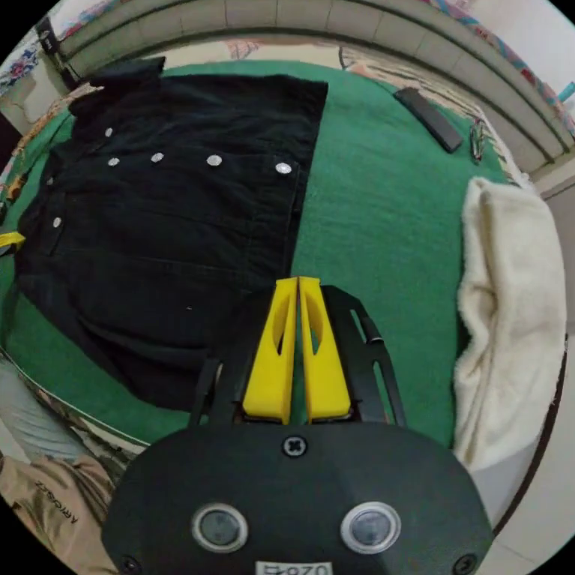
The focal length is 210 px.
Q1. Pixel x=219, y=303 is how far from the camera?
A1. 24.5 cm

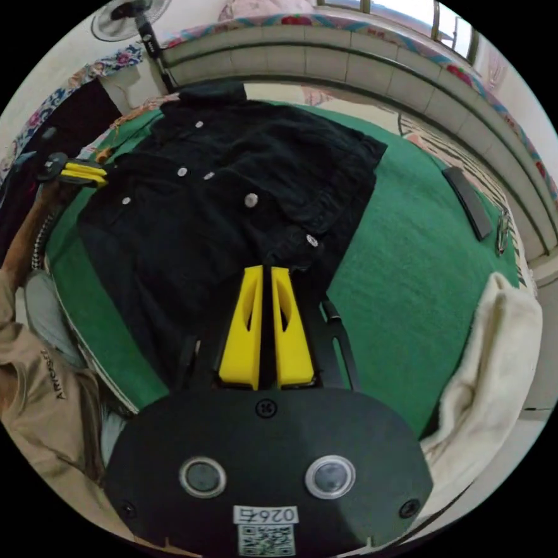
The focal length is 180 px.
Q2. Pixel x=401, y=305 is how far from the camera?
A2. 21.9 cm

